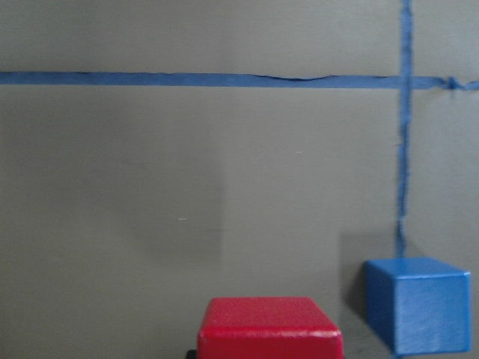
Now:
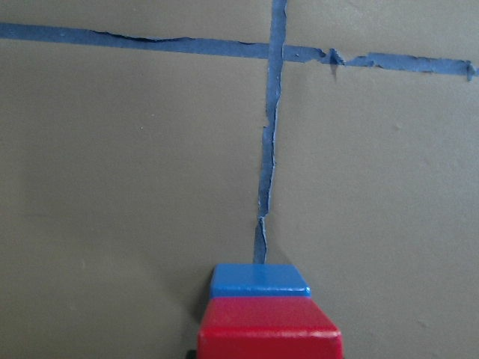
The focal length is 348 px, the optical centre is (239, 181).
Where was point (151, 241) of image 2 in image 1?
[311, 244]
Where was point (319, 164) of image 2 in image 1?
[444, 173]
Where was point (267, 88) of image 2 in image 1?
[399, 113]
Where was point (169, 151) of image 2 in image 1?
[322, 169]
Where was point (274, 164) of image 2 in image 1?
[407, 174]
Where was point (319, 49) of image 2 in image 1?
[440, 78]
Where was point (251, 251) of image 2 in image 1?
[393, 247]
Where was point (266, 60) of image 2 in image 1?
[397, 90]
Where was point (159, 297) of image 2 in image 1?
[321, 288]
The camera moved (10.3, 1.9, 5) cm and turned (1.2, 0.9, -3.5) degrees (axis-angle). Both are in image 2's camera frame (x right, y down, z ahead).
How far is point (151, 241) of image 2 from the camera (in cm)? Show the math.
In image 1: (311, 244)
Lens distortion: small
Corrected for the turn = (311, 244) rotated by (-1.2, -0.9, 3.5) degrees = (301, 255)
Shift in x = 301 - 151 = 150 px
Pixels from centre = 301 - 239 = 62 px
Depth = (focal length * move right - pixels from centre * move ahead) / shift = (348 * 10.3 - 62 * 5) / 150 = (3584.4 - 310) / 150 = 3274.4 / 150 = 21.8 cm
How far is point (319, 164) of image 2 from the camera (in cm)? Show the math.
In image 1: (444, 173)
Lens distortion: small
Corrected for the turn = (444, 173) rotated by (-1.2, -0.9, 3.5) degrees = (437, 193)
Shift in x = 437 - 319 = 118 px
Pixels from centre = 437 - 239 = 198 px
Depth = (focal length * move right - pixels from centre * move ahead) / shift = (348 * 10.3 - 198 * 5) / 118 = (3584.4 - 990) / 118 = 2594.4 / 118 = 22.0 cm
